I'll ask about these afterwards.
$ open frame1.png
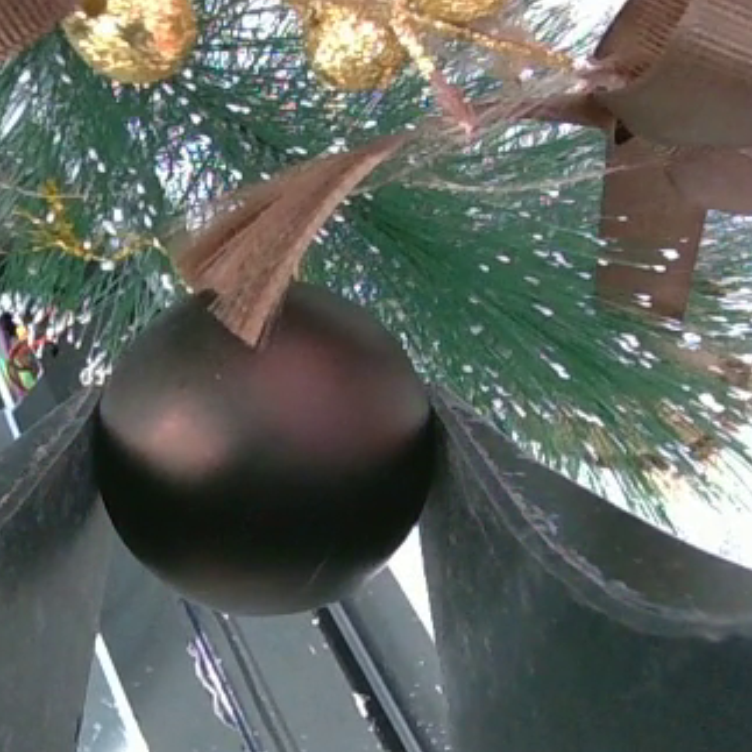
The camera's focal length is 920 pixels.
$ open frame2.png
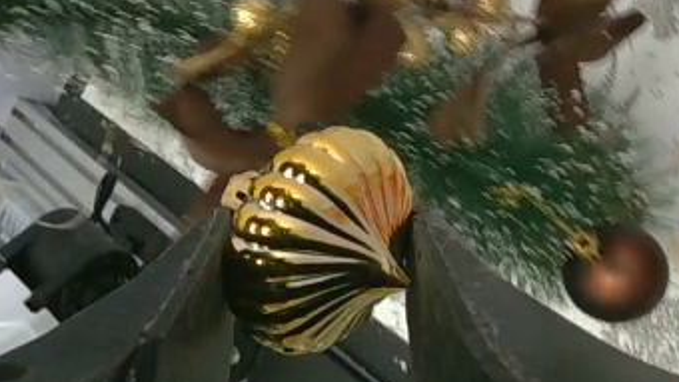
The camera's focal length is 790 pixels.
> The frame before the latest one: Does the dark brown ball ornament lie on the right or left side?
left
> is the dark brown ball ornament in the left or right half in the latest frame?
right
